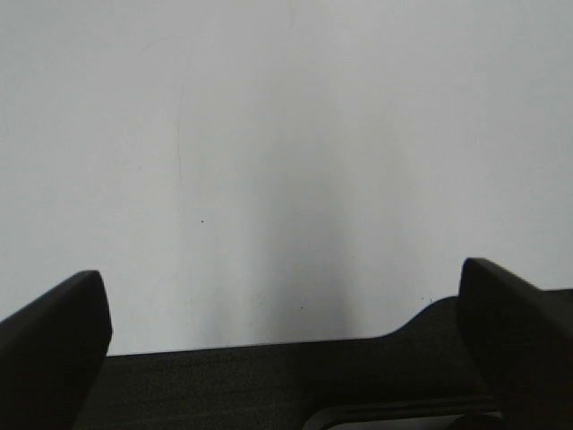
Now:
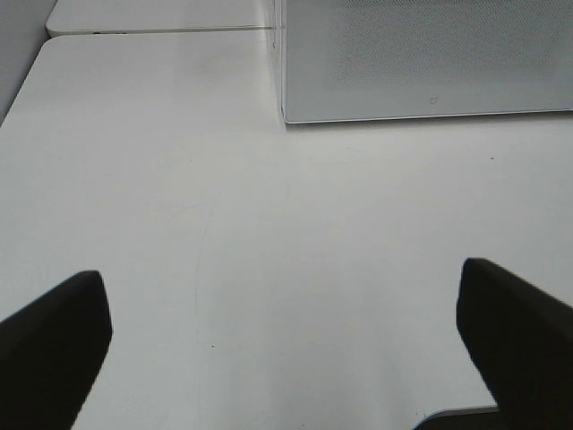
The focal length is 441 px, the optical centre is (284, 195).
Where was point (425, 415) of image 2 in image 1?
[432, 300]
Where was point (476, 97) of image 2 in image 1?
out of view
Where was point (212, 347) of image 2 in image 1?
[199, 223]
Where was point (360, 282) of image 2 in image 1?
[372, 151]
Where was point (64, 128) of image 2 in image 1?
out of view
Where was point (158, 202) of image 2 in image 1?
[118, 34]
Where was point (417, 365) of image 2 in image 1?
[428, 247]
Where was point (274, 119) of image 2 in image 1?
out of view
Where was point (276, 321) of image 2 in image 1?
[272, 195]
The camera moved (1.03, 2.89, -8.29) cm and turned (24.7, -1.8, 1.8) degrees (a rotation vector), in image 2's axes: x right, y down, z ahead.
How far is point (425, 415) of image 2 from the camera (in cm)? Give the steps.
In image 1: (432, 300)
Lens distortion: small
With the camera's turn undone = (432, 300) rotated by (-24.7, 1.8, -1.8) degrees = (492, 537)
Parallax in y = 537 - 415 = 122 px
Pixels from centre = 537 - 195 = 342 px
Depth = (focal length × move down - pixels from centre × move ahead) / parallax = (441 × 2.89 - 342 × (-8.29)) / 122 = (1274.49 - (-2835.18)) / 122 = 4109.67 / 122 = 33.7 cm
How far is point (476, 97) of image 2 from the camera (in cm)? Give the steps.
In image 1: out of view, so can't triangulate
Estimated depth ≈ 52.0 cm
